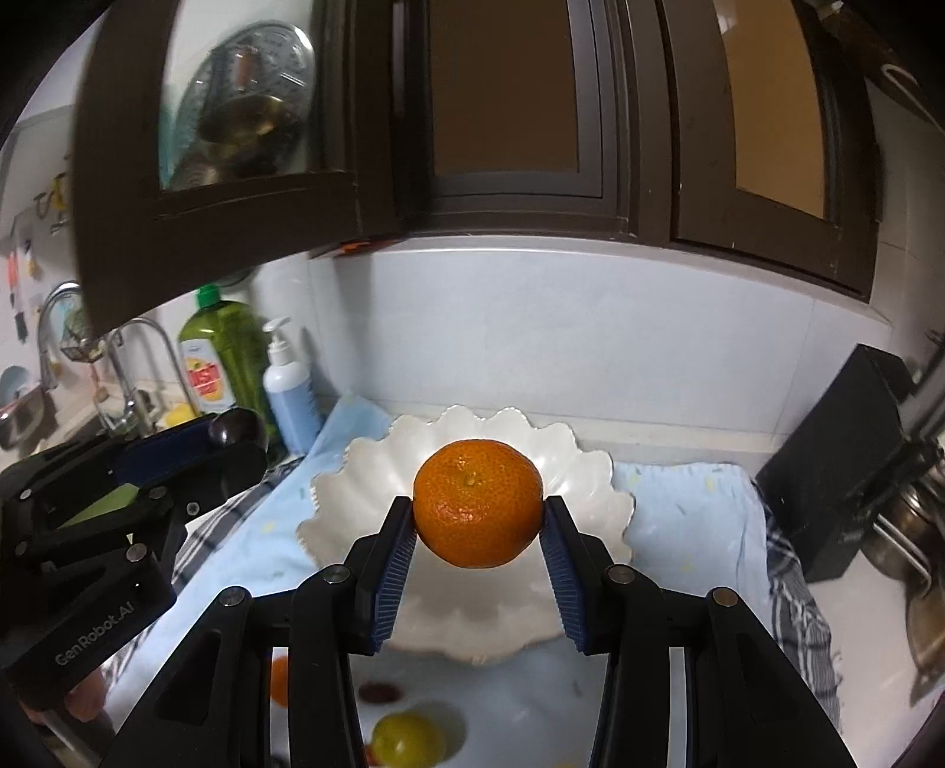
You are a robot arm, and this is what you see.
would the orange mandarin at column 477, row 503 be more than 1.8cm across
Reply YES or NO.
YES

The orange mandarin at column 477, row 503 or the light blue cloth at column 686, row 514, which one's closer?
orange mandarin

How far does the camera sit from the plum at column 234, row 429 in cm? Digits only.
12

